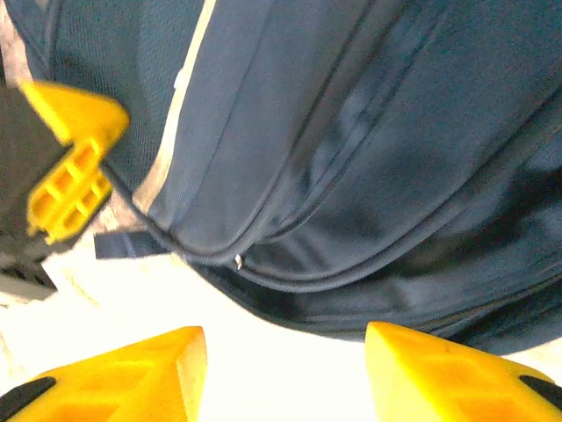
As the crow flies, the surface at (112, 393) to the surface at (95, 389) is 0.5 cm.
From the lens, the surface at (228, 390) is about 26.7 cm away.
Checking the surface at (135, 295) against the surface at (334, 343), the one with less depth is the surface at (334, 343).
